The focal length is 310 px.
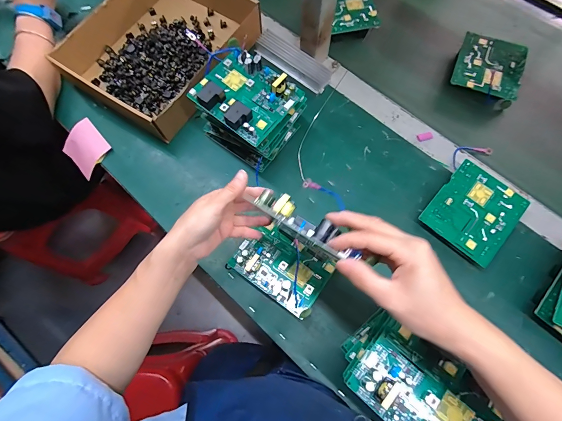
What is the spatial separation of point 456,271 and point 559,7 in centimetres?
60.4

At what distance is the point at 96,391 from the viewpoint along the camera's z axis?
265mm

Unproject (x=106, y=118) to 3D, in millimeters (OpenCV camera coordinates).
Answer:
(-324, -170, 564)

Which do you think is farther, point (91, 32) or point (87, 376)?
point (91, 32)

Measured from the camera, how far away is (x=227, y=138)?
513mm

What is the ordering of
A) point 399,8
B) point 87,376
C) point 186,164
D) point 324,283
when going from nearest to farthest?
point 87,376
point 324,283
point 186,164
point 399,8

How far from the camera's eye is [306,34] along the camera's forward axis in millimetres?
521

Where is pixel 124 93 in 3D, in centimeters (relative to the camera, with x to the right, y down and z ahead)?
(-28.3, -21.1, 55.1)

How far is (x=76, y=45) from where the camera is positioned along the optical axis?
1.800ft

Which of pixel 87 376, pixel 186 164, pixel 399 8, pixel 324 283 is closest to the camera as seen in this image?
pixel 87 376

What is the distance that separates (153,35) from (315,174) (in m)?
0.397

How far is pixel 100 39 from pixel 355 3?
50.1 centimetres

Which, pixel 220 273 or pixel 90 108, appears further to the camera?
pixel 90 108

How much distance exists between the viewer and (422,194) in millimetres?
495

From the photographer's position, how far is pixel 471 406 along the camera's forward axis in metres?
0.298

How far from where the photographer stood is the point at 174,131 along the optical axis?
53.9 centimetres

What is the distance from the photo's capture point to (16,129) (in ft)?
1.748

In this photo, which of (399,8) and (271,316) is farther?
(399,8)

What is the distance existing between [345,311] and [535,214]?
0.342 metres

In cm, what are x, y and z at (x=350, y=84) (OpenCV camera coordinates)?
(12.9, -23.3, 56.3)

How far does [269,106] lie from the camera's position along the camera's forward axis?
442 millimetres

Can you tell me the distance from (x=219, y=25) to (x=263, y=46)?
124 millimetres

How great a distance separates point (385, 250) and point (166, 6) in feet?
2.273
